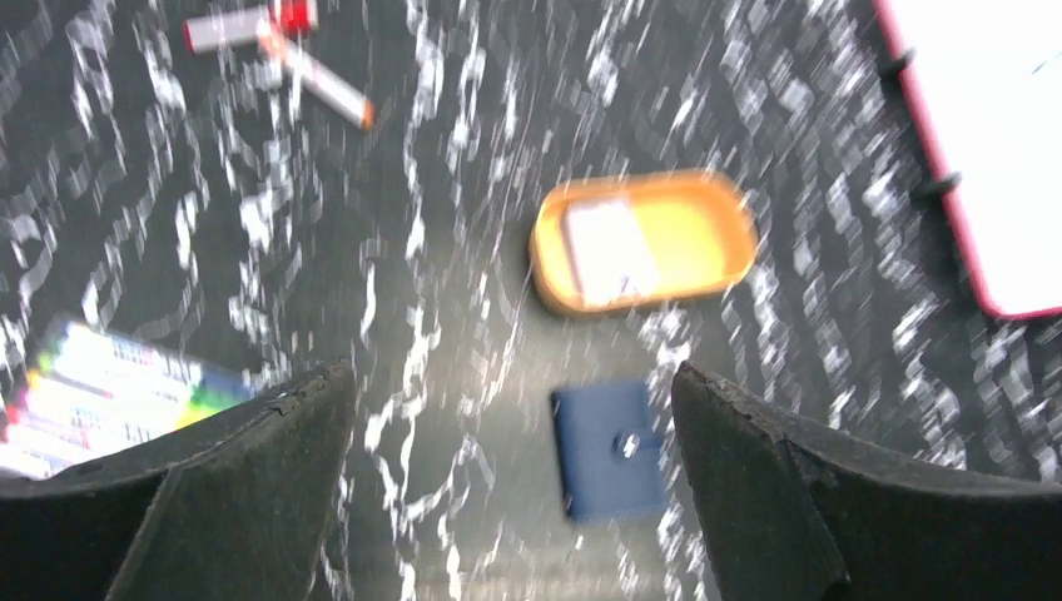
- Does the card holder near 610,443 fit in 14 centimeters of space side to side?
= yes
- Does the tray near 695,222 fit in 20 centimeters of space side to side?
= yes
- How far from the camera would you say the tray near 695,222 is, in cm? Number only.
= 50.5
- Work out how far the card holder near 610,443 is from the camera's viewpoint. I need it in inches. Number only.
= 16.6
